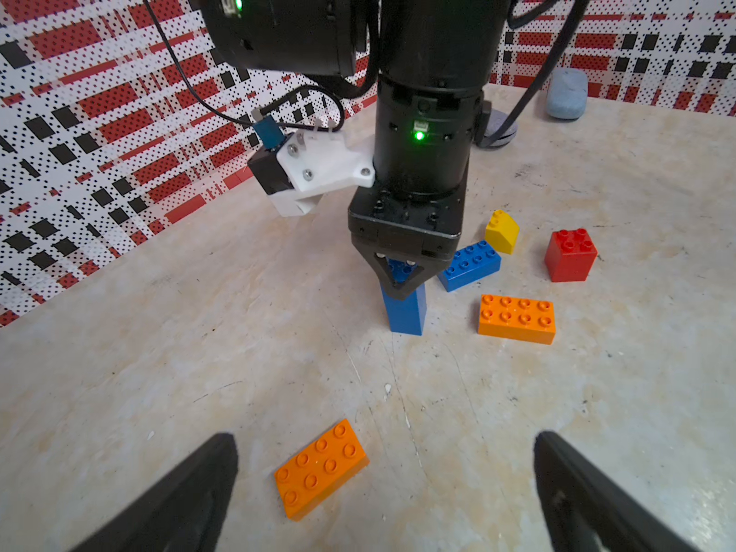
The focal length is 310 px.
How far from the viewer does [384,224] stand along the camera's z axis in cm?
17.4

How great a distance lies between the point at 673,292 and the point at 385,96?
319mm

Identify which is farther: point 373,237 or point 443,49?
point 373,237

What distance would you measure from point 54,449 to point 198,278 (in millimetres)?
201

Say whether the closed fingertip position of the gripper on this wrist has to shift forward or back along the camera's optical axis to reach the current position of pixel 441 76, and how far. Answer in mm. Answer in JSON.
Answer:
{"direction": "forward", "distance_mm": 39}

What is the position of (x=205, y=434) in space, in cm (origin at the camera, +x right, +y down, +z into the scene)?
(-14.4, 13.2, 28.4)

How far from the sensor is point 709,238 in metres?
0.308

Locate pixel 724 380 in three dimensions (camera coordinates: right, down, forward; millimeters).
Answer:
(273, 75, 225)

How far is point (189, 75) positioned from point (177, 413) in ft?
1.545

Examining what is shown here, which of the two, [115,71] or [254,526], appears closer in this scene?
[254,526]

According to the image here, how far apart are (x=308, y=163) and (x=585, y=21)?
680mm

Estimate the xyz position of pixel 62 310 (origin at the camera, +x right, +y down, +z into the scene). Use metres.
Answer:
(-0.411, 0.043, 0.437)

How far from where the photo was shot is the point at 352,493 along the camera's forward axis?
23.1 cm

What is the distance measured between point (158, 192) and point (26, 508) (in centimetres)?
41.5

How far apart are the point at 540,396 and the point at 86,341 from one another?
1.638ft

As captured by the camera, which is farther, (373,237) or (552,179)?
(552,179)

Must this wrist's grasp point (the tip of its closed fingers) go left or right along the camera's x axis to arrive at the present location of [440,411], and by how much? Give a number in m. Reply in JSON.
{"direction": "right", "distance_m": 0.056}

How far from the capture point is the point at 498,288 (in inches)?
12.59

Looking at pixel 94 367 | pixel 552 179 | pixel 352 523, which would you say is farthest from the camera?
pixel 552 179

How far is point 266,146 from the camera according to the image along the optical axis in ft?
0.681

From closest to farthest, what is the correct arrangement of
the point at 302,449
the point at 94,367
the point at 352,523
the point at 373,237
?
the point at 373,237, the point at 352,523, the point at 302,449, the point at 94,367

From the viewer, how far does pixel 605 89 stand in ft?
1.938

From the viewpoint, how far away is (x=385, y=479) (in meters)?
0.233

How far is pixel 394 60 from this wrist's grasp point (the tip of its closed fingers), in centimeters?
14.8

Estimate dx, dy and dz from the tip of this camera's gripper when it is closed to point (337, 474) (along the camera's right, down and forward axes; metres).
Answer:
(-0.025, 0.083, 0.128)

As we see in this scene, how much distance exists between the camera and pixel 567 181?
406mm

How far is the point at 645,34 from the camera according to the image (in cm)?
50.9
